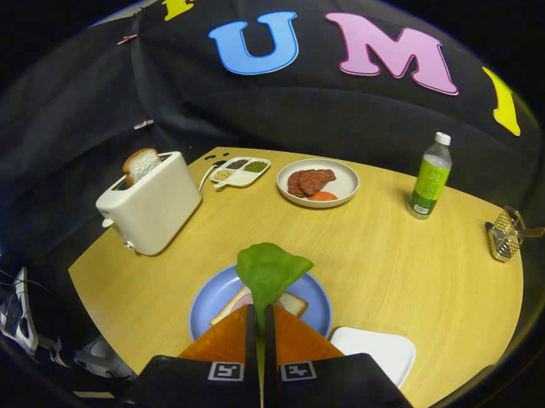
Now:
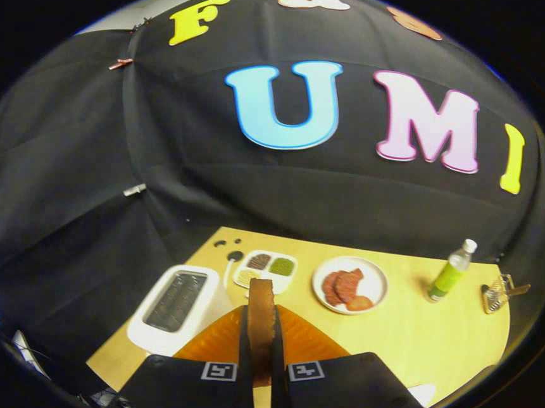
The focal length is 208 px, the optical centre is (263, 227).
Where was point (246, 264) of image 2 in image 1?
[225, 166]
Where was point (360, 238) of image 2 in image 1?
[341, 152]
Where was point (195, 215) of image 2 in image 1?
[195, 141]
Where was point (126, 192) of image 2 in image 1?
[136, 126]
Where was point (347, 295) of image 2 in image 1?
[310, 189]
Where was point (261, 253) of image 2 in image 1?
[241, 159]
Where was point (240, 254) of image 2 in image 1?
[223, 162]
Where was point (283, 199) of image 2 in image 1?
[264, 117]
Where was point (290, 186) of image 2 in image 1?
[269, 104]
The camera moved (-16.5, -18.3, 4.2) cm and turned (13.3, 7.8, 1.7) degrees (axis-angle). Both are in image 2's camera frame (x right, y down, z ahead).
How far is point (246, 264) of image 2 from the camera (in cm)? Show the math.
In image 1: (225, 166)
Lens distortion: too large to triangulate
Depth: about 59.6 cm
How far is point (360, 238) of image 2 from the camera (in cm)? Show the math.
In image 1: (341, 152)
Lens distortion: too large to triangulate
Depth: about 64.5 cm
